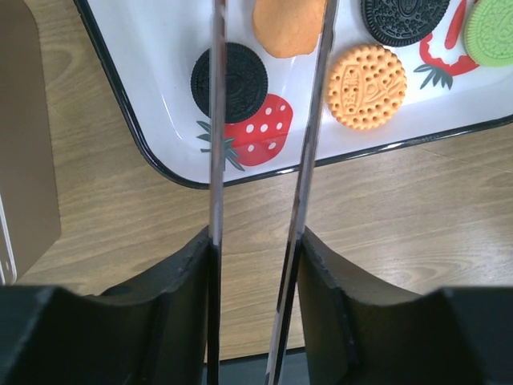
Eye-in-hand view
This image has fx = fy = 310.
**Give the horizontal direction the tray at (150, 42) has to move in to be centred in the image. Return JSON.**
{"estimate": "right"}

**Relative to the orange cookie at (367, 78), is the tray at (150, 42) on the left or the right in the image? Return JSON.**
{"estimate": "left"}

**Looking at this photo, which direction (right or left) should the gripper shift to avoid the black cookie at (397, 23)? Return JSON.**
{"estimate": "left"}

